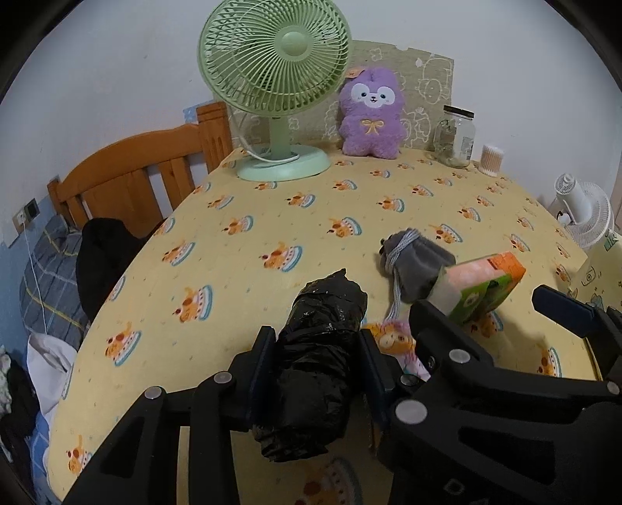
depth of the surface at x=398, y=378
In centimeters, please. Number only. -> 6.7
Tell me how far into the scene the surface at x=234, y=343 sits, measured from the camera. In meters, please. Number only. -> 0.151
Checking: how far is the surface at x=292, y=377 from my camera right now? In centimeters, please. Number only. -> 8.1
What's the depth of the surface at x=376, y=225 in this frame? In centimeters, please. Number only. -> 25.0
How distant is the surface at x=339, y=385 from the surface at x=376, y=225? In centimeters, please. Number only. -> 20.1
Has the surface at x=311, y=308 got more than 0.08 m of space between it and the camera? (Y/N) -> Y
